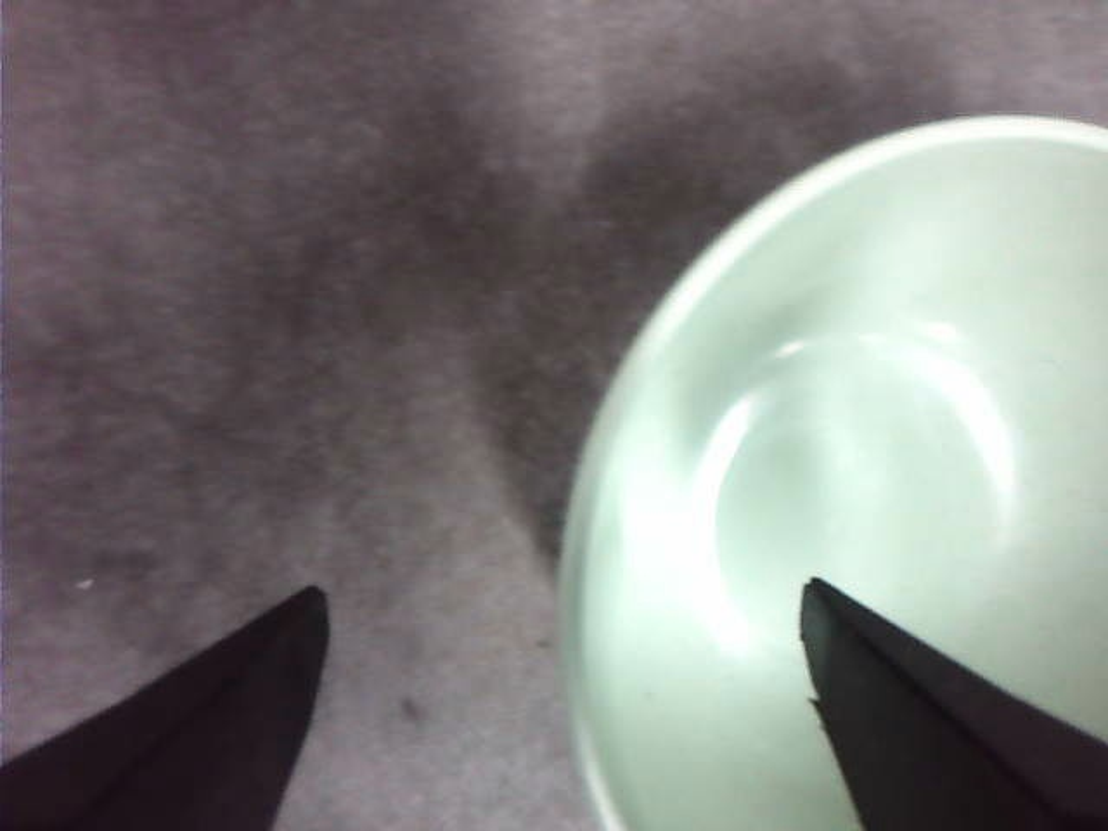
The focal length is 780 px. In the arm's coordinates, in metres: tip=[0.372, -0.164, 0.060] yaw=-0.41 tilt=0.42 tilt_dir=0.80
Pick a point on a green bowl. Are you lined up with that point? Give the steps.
Green bowl: at (859, 402)
Spot straight below the gripper: (573, 605)
Gap right in the picture ≈ 0.064 m
Gap up in the picture ≈ 0.033 m
Picture right, in the arm's axes = (cos(yaw), sin(yaw)) = (cos(-0.41), sin(-0.41)) = (0.917, -0.399)
Picture up, in the arm's axes = (-sin(yaw), cos(yaw)) = (0.399, 0.917)
Move = gap right × picture right + gap up × picture up = 0.064 × (0.917, -0.399) + 0.033 × (0.399, 0.917) = (0.072, 0.005) m
New position = tip + move = (0.372, -0.164) + (0.072, 0.005) = (0.444, -0.159) m
Length of the move = √(0.072² + 0.005²) = 0.072 m
Lined up (within 0.02 m)? 0.072 ≥ 0.02, so no
